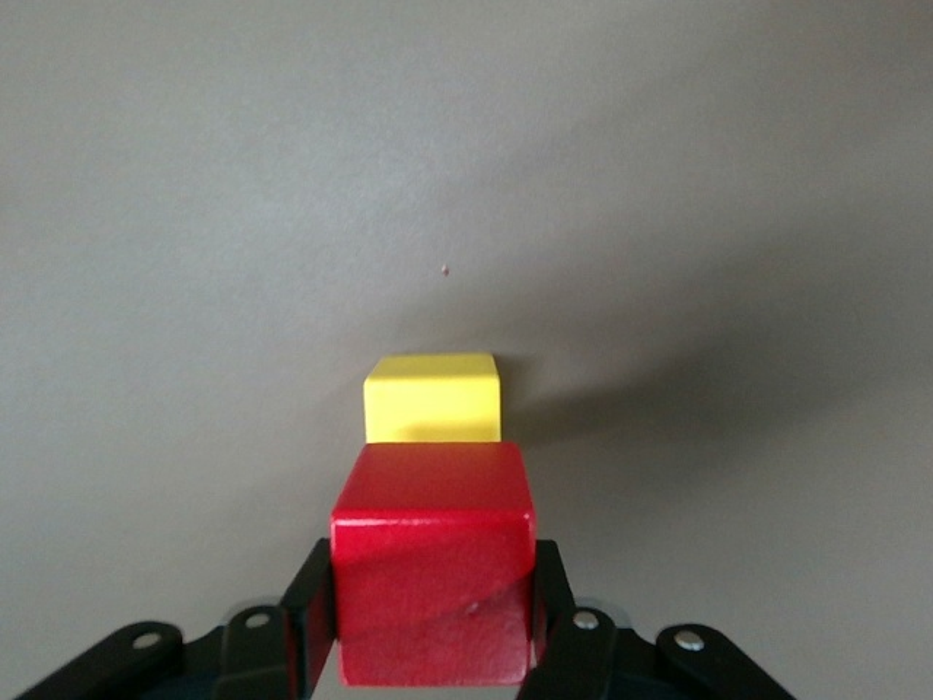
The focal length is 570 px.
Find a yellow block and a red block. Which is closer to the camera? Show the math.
Yellow block: pixel (433, 397), depth ≈ 19.3 cm
Red block: pixel (433, 579), depth ≈ 14.0 cm
Compare the depths: 14.0 < 19.3
Answer: red block
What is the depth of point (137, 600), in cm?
26.5
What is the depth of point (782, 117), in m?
0.221
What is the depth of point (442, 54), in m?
0.215
